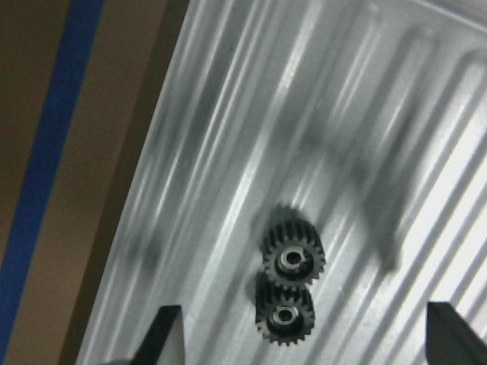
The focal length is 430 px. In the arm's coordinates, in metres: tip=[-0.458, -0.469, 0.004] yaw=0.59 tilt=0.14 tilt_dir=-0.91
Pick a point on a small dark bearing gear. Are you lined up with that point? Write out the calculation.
Small dark bearing gear: at (285, 316)
Spot straight below the gripper: (303, 319)
Offset right in the image: about -0.006 m
Offset up in the image: about 0.002 m
Image right, in the arm's axes = (cos(yaw), sin(yaw)) = (cos(0.59), sin(0.59)) = (0.831, 0.556)
Image up, in the arm's axes = (-sin(yaw), cos(yaw)) = (-0.556, 0.831)
Move = offset right * image right + offset up * image up = -0.006 * (0.831, 0.556) + 0.002 * (-0.556, 0.831) = (-0.006, -0.002) m
New position = tip + move = (-0.458, -0.469) + (-0.006, -0.002) = (-0.464, -0.471) m
Distance to move = sqrt((-0.006)^2 + (-0.002)^2) = 0.006 m
Lined up (within 0.02 m)? 0.006 < 0.02, so yes
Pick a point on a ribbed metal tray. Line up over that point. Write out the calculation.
Ribbed metal tray: at (371, 84)
Spot straight below the gripper: (303, 319)
Offset right in the image: about 0.023 m
Offset up in the image: about 0.086 m
Image right, in the arm's axes = (cos(yaw), sin(yaw)) = (cos(0.59), sin(0.59)) = (0.831, 0.556)
Image up, in the arm's axes = (-sin(yaw), cos(yaw)) = (-0.556, 0.831)
Move = offset right * image right + offset up * image up = 0.023 * (0.831, 0.556) + 0.086 * (-0.556, 0.831) = (-0.029, 0.084) m
New position = tip + move = (-0.458, -0.469) + (-0.029, 0.084) = (-0.487, -0.385) m
Distance to move = sqrt((-0.029)^2 + 0.084^2) = 0.089 m
Already lined up (within 0.02 m)? 0.089 >= 0.02, so no
